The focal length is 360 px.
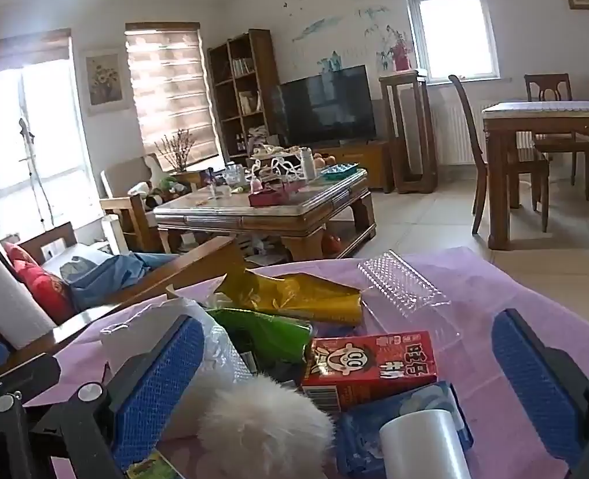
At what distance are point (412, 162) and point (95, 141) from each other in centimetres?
333.8

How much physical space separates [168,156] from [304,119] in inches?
66.01

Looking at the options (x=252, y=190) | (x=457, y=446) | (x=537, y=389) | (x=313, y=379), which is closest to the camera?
(x=537, y=389)

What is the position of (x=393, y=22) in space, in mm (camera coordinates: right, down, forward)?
(939, -2201, 3046)

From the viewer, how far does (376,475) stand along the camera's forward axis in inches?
6.94

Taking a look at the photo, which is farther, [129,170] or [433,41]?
[129,170]

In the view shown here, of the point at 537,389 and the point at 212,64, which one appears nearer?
the point at 537,389

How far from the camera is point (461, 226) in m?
2.21

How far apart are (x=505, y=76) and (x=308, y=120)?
214.0 cm

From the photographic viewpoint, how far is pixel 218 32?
14.424 feet

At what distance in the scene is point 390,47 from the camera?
3.18 meters

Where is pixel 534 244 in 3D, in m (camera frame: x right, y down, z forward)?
(1.359, 0.049, 1.719)

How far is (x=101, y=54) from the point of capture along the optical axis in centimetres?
318.3

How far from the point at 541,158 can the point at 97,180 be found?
4017mm

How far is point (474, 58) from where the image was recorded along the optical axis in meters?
2.77

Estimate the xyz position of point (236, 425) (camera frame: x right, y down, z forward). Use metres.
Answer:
(-0.037, 0.107, 0.186)

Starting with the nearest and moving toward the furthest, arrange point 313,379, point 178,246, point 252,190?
point 313,379, point 252,190, point 178,246

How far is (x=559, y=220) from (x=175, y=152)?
12.863 ft

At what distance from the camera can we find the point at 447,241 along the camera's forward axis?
2.07 metres

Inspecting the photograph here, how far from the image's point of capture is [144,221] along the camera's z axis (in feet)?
9.64

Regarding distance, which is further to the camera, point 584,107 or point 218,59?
point 218,59

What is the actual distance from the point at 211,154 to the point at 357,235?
9.416 feet

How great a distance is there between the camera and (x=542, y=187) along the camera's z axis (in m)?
1.79
